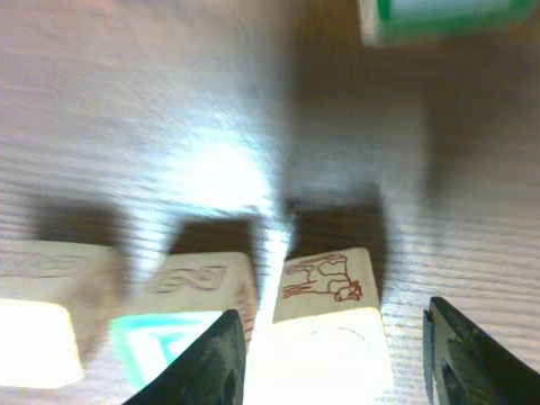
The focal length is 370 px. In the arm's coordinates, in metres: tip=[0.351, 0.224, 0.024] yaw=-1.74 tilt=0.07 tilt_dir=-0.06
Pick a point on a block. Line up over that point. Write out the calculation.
Block: at (42, 286)
Spot straight below the gripper: (324, 322)
Gap right in the picture ≈ -0.079 m
Gap up in the picture ≈ 0.008 m
Picture right, in the arm's axes = (cos(yaw), sin(yaw)) = (cos(-1.74), sin(-1.74)) = (-0.168, -0.986)
Picture up, in the arm's axes = (-sin(yaw), cos(yaw)) = (0.986, -0.168)
Move = gap right × picture right + gap up × picture up = -0.079 × (-0.168, -0.986) + 0.008 × (0.986, -0.168) = (0.021, 0.077) m
New position = tip + move = (0.351, 0.224) + (0.021, 0.077) = (0.372, 0.301) m
Distance to move = √(0.021² + 0.077²) = 0.080 m
Lined up before the move (within 0.02 m)? 0.080 ≥ 0.02, so no
